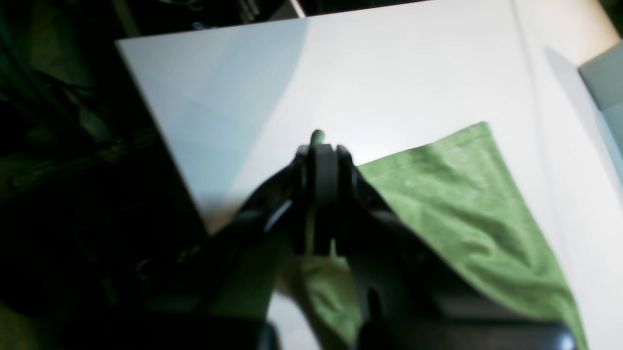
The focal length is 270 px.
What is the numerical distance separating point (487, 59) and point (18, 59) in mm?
733

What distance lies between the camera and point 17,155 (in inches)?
28.44

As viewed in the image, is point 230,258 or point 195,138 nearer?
point 230,258

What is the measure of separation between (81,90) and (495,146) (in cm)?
115.1

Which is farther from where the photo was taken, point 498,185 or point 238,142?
point 498,185

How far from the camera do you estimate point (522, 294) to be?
0.950 ft

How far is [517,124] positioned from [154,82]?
0.48m

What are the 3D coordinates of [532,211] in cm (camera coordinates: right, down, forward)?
(28.7, 4.5, 34.9)

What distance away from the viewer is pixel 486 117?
381 mm

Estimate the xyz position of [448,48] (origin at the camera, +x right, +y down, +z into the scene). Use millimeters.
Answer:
(197, -194, 393)

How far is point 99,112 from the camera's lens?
0.85 meters

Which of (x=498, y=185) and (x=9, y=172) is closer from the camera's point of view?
(x=498, y=185)

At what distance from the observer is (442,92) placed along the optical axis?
362mm

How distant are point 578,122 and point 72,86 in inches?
52.80

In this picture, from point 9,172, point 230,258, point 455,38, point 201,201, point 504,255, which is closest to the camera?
point 230,258

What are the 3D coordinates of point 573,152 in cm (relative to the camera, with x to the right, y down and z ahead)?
(44.1, -4.3, 44.8)

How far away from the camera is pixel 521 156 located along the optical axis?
0.38 metres

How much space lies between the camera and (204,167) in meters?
0.21

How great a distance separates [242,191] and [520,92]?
1.571 ft

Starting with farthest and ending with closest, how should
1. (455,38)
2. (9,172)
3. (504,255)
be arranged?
1. (9,172)
2. (455,38)
3. (504,255)

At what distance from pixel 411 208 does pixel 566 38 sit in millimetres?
628

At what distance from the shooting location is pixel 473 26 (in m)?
0.44

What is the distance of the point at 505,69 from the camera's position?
43.7 centimetres
